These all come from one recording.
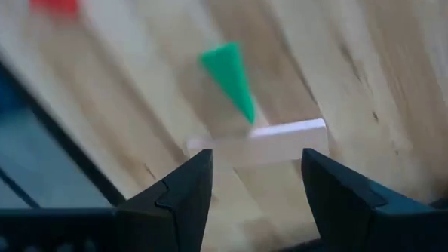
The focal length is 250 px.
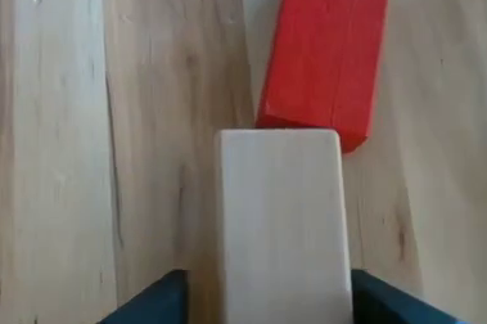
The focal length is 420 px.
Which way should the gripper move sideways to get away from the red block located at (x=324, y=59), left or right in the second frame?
Left
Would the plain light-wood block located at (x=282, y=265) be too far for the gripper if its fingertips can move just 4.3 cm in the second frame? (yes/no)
No
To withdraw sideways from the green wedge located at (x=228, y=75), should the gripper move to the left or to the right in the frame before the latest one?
Right
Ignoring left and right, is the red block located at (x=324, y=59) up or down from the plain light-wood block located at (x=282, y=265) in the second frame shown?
Up
